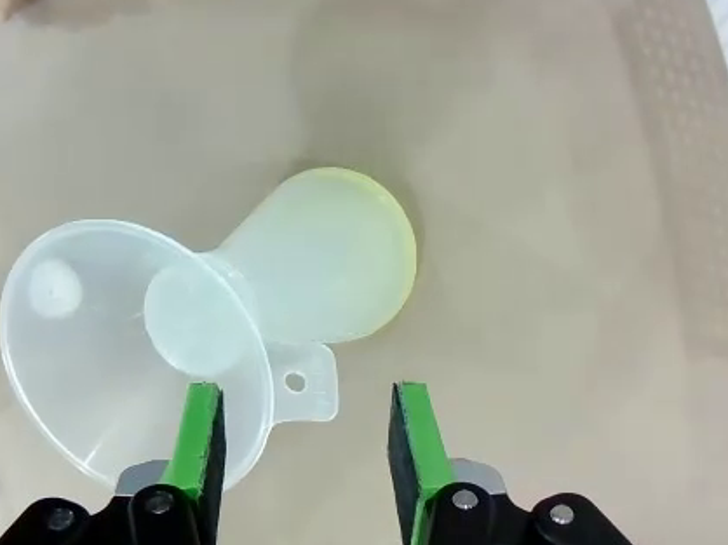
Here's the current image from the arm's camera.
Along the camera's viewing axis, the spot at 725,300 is 0.320 m out.
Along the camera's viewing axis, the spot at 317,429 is 0.416 m out.
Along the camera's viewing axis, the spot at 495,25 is 0.330 m out.
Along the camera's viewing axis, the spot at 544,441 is 0.369 m out.
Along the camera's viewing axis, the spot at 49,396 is 0.201 m out.
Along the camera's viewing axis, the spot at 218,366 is 0.231 m out.
